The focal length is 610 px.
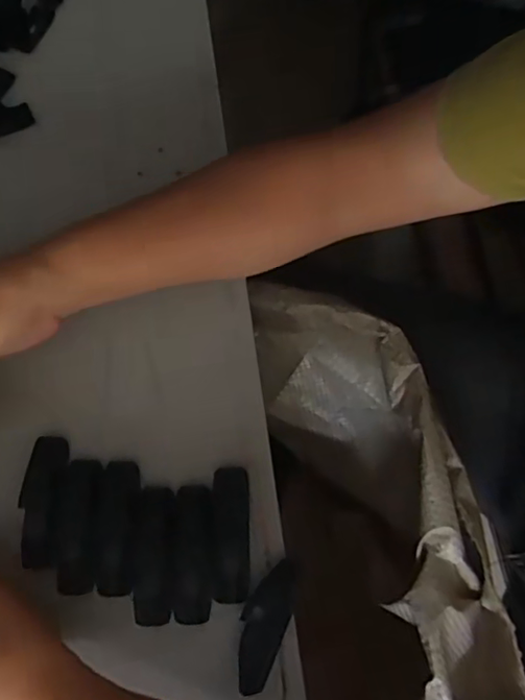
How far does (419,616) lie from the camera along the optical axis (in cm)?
42.1

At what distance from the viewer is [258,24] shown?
3.723ft

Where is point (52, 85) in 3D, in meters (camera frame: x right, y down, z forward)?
(-0.155, -0.196, 0.440)

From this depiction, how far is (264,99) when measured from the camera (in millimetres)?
1216

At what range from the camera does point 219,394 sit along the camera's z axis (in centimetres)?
39.2

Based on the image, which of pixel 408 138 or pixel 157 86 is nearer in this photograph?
pixel 408 138

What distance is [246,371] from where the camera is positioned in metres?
0.396

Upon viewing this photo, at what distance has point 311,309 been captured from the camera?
1.522ft

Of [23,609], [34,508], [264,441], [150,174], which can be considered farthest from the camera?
[150,174]

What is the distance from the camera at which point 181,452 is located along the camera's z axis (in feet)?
1.242

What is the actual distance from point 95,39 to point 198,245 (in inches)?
8.42

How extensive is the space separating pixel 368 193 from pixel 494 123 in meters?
0.087

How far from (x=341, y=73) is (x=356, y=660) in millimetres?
1045

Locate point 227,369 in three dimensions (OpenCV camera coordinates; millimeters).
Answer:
(-23, 13, 396)

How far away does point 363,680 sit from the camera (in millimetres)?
520

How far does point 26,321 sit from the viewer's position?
1.077ft

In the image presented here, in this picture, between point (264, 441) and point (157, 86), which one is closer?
point (264, 441)

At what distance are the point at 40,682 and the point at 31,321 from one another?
0.178 metres

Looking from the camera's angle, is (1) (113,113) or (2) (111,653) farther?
(1) (113,113)

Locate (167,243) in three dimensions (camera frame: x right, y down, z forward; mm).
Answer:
(-56, -63, 354)

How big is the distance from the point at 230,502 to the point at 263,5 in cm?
104.8

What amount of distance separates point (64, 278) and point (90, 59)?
0.212 m

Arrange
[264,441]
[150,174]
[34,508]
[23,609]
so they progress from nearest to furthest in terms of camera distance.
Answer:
[23,609] < [34,508] < [264,441] < [150,174]
